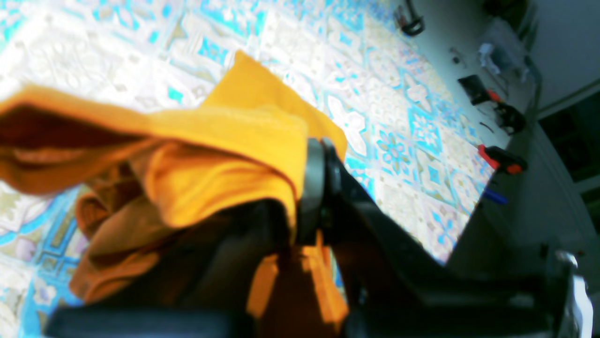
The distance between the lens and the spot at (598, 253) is 61.1 inches.
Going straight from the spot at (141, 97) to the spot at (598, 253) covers 97.0 inches.
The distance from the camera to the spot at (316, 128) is 11.4 inches.
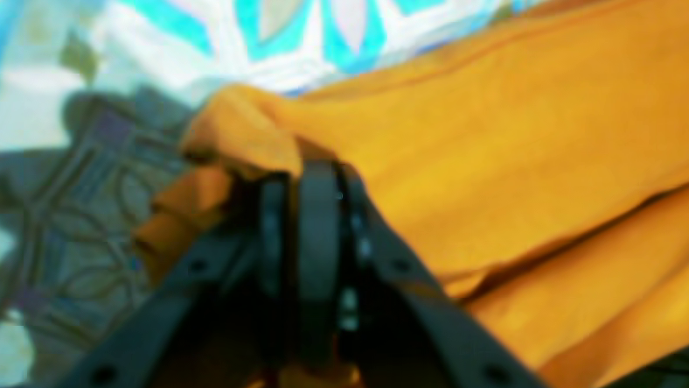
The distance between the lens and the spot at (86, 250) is 4.3 inches.
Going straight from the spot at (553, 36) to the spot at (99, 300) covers 5.2 inches.
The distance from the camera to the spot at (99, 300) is 4.4 inches.
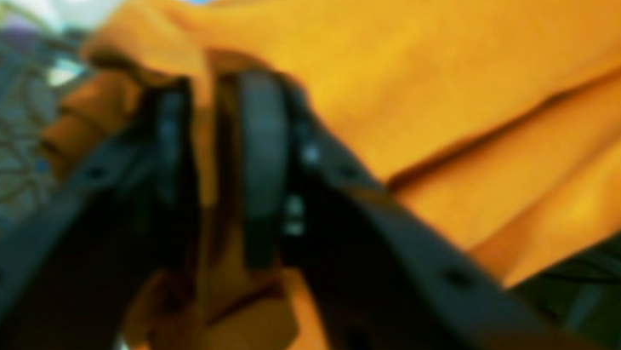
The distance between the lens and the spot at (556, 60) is 5.9 inches.
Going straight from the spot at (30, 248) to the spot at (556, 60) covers 5.9 inches.
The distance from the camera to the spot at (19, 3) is 3.6 inches.
